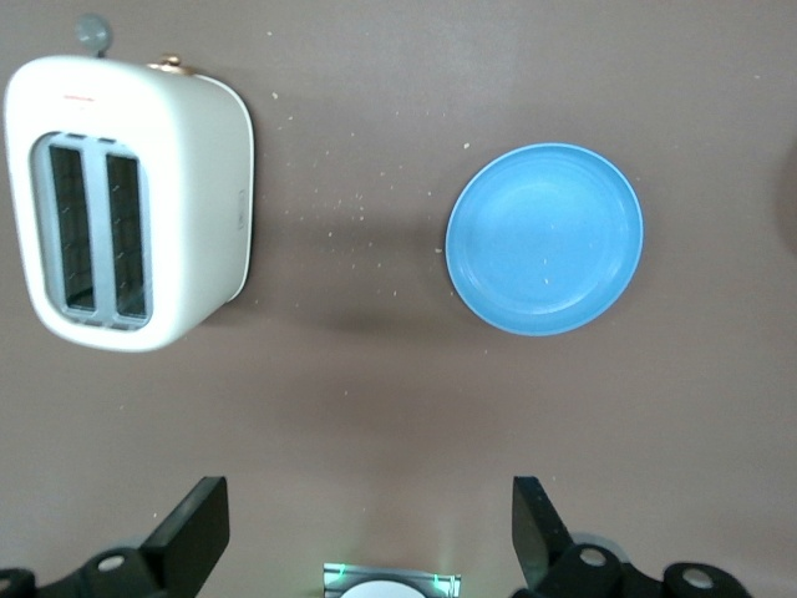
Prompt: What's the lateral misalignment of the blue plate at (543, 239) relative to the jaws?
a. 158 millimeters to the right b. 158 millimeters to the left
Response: a

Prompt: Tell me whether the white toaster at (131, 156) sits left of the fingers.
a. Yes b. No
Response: a

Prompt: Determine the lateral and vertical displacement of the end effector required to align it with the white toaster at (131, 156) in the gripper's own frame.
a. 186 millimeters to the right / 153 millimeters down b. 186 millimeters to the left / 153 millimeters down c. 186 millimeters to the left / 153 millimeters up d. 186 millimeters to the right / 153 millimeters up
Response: c

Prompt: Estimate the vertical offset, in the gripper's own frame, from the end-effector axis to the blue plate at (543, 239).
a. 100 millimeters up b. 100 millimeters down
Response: a

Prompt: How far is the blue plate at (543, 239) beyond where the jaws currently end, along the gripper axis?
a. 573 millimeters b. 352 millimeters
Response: b

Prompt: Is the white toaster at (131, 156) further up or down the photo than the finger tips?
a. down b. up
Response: b

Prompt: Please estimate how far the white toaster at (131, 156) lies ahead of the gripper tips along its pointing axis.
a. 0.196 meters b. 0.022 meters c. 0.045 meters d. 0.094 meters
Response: a

